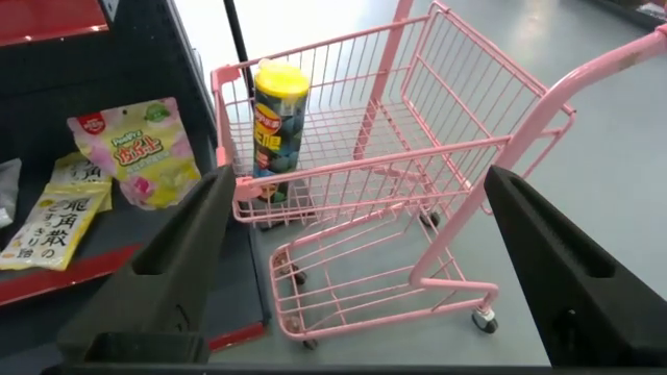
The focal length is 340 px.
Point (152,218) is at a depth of 0.648 meters.
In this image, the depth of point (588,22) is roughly 2.394 meters.
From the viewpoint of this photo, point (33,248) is 0.588 meters away.
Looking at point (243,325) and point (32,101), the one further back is point (243,325).
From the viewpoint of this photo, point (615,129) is 1.580 meters away.
